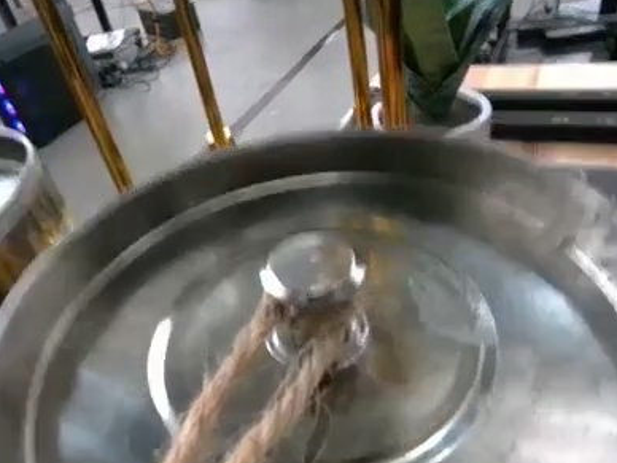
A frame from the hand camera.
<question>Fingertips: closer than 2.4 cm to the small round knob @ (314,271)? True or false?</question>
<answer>false</answer>
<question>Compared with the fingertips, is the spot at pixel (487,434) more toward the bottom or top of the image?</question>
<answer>bottom</answer>
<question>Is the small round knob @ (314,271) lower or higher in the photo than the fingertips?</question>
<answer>higher</answer>
